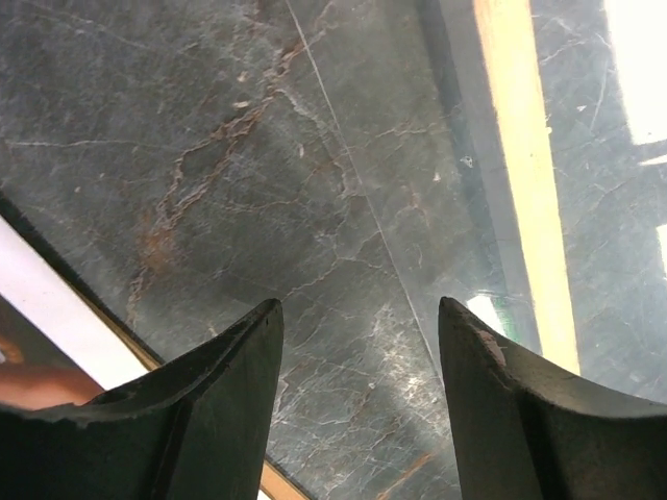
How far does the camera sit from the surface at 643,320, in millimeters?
209 millimeters.
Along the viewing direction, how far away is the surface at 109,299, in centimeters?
14.9 centimeters.
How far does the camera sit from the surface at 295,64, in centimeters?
12.6 centimeters.
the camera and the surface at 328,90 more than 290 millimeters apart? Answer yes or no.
No.
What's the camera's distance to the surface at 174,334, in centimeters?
16.1 centimeters.
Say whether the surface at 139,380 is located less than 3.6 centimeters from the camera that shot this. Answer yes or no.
No.
